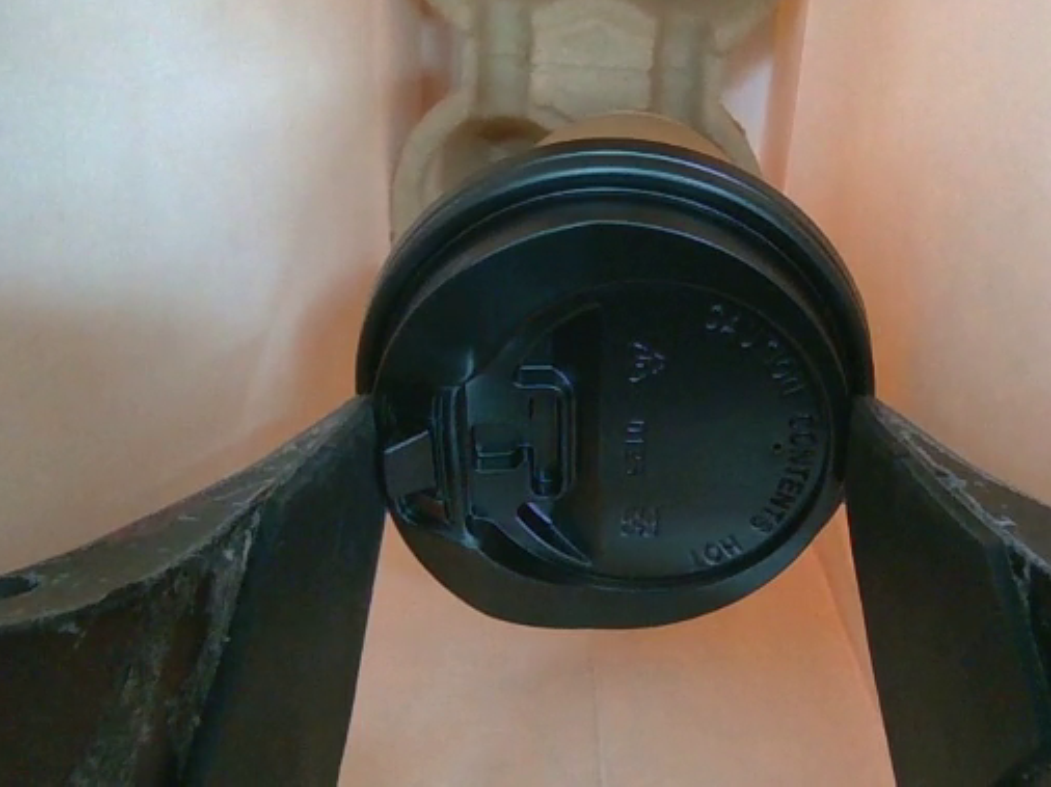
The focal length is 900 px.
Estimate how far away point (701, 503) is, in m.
0.141
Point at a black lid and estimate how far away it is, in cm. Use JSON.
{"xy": [615, 351], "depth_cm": 13.2}
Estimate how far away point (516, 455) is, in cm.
13.6
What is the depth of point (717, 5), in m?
0.202
